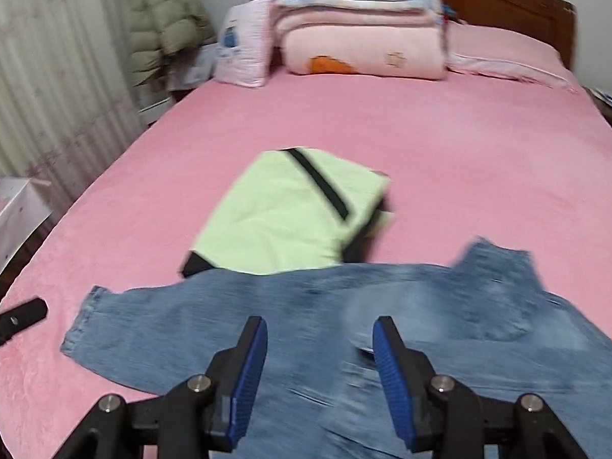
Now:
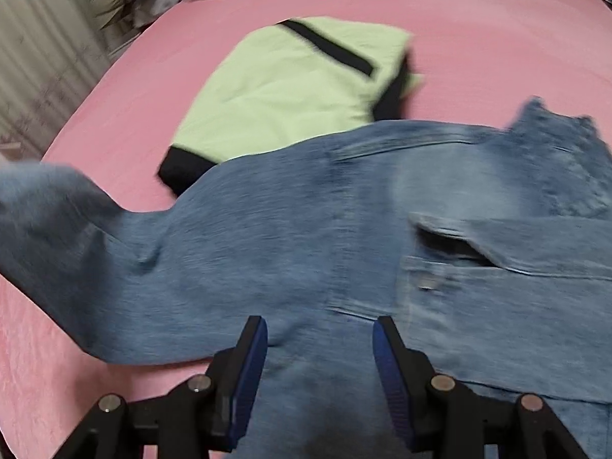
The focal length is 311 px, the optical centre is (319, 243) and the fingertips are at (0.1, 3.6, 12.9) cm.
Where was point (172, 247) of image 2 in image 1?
[185, 321]
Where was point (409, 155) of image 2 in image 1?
[362, 290]
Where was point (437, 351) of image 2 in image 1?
[353, 426]
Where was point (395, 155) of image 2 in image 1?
[351, 291]
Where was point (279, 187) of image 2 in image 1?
[268, 303]
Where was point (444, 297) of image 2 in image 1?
[366, 392]
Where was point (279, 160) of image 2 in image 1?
[271, 282]
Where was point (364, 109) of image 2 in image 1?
[336, 251]
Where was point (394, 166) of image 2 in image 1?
[349, 298]
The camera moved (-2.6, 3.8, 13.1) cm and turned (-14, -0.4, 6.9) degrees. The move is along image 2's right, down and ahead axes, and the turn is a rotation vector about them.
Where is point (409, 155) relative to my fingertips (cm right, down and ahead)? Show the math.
In image 1: (362, 290)
Lens distortion: too large to triangulate
Estimated depth ≈ 28.3 cm
Right of the camera ≈ 8.7 cm
Down from the camera ≈ -8.5 cm
From the fingertips = (right, down, depth) - fingertips = (8.7, -8.5, 28.3) - (0.1, 3.6, 12.9) = (8.6, -12.1, 15.4) cm
Is that point where the fingertips would close? no
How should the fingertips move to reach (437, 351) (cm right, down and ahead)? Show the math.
In image 1: (353, 426)
Lens distortion: noticeable, but triangulation still works here
With the camera's turn undone = (353, 426) rotated by (14, 0.4, -6.9) degrees = (367, 330)
Shift in x = 367 - 437 = -70 px
Pixels from centre = 367 - 319 = 48 px
Depth = (focal length × move right - pixels from centre × move ahead) / shift = (311 × (-2.6) - 48 × 13.1) / (-70) = (-808.6 - 628.8) / (-70) = -1437.4 / (-70) = 20.5 cm
Right of the camera ≈ 8.7 cm
Down from the camera ≈ 7.9 cm
From the fingertips = (right, down, depth) - fingertips = (8.7, 7.9, 20.5) - (0.1, 3.6, 12.9) = (8.6, 4.3, 7.6) cm
Is that point where the fingertips would close? no
